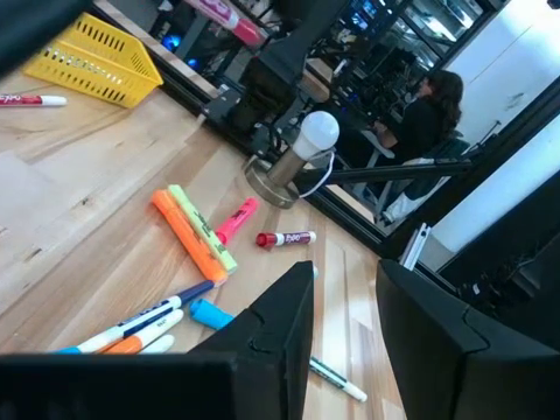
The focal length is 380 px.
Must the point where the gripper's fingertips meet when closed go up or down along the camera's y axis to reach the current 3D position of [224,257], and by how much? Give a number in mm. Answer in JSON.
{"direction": "down", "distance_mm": 29}

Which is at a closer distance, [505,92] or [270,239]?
[270,239]

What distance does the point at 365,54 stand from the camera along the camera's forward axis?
303.4cm

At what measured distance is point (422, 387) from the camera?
73 mm

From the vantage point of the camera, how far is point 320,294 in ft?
1.610

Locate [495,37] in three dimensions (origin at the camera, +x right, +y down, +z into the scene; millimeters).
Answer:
(2035, -1631, 3394)

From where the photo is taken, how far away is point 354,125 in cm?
229.9

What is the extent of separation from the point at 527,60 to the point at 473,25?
613mm

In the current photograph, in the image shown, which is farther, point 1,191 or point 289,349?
point 1,191

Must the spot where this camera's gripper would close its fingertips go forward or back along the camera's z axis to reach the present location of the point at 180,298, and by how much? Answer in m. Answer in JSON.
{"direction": "forward", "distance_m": 0.220}

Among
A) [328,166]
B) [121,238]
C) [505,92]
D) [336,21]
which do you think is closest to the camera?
[121,238]

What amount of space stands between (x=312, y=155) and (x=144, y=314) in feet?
1.191

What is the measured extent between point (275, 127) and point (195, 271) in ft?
1.094

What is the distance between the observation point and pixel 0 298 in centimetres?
25.2

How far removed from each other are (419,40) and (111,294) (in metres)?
3.934

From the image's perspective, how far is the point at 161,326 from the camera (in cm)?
29.8

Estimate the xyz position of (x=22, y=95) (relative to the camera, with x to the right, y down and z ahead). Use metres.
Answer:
(-0.261, -0.117, 0.407)

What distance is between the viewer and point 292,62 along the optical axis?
0.578 metres

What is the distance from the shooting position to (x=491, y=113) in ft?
11.487

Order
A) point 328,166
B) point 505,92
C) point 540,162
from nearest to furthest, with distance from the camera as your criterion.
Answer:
point 328,166, point 540,162, point 505,92

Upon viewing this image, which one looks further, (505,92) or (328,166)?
(505,92)

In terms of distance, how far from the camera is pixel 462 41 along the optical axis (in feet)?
11.341

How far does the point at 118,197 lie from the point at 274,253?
0.652ft

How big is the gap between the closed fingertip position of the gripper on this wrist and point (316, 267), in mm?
436

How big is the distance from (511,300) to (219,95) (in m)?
0.697

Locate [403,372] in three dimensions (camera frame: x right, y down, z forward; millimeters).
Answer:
(28, 37, 84)

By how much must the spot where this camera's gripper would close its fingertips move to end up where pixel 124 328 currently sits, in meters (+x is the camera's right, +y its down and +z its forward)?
(-0.130, 0.064, 0.169)
